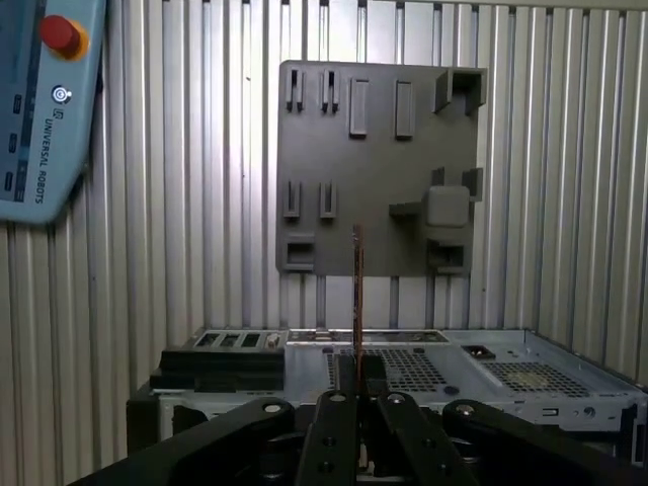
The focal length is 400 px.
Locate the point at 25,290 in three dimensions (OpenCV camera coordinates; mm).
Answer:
(-309, 44, 409)

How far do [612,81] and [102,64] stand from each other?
53.0cm

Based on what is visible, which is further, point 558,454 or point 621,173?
point 621,173

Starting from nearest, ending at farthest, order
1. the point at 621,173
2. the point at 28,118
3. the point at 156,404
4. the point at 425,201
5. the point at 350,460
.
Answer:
the point at 350,460 < the point at 156,404 < the point at 425,201 < the point at 28,118 < the point at 621,173

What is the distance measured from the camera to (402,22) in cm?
41.0

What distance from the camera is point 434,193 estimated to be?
27.8cm

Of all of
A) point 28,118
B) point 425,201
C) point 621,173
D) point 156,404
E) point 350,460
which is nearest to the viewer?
point 350,460

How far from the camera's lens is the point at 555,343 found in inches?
15.03

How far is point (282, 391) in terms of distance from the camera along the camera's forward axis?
27.1cm

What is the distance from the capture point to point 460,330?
42.8 cm

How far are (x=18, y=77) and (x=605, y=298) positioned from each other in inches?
25.02

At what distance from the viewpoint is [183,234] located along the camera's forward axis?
0.411m

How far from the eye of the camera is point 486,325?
433 millimetres

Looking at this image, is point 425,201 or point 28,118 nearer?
point 425,201

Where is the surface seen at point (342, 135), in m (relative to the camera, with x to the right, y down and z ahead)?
(0.018, -0.114, 0.405)

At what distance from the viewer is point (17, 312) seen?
413 millimetres

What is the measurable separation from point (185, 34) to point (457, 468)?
0.444 metres

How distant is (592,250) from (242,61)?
0.424m

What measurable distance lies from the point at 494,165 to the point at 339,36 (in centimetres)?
20.9

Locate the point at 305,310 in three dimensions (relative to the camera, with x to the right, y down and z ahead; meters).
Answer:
(-0.021, 0.067, 0.424)

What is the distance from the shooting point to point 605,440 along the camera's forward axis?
27.6cm

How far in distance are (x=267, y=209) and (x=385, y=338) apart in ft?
0.579

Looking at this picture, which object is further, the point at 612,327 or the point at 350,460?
the point at 612,327
